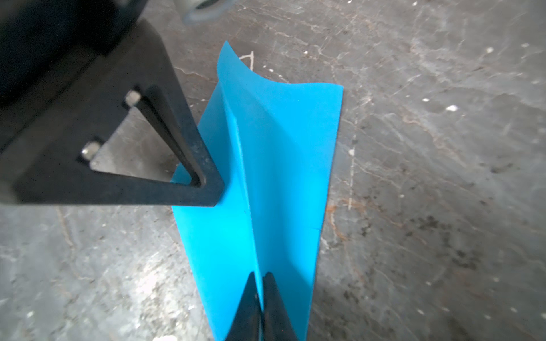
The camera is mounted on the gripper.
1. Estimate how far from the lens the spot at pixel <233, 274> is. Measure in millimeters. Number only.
99
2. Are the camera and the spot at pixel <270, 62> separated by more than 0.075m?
yes
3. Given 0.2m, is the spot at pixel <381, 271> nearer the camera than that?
yes
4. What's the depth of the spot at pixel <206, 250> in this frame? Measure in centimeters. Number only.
10.4
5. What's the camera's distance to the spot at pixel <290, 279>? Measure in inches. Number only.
3.9
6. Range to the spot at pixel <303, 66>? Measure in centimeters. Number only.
15.9
